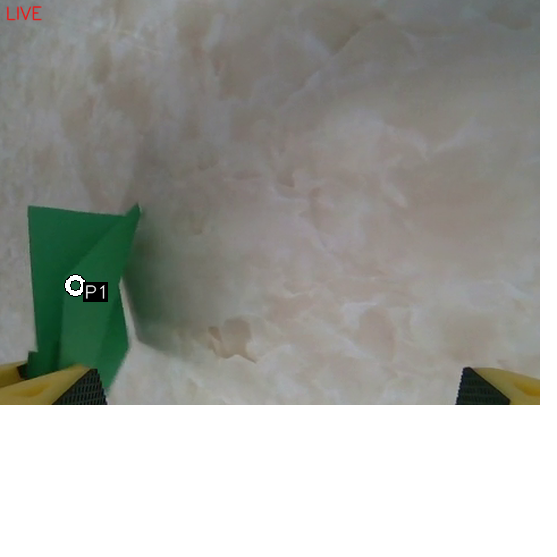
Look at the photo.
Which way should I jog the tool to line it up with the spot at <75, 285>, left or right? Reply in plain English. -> Left!
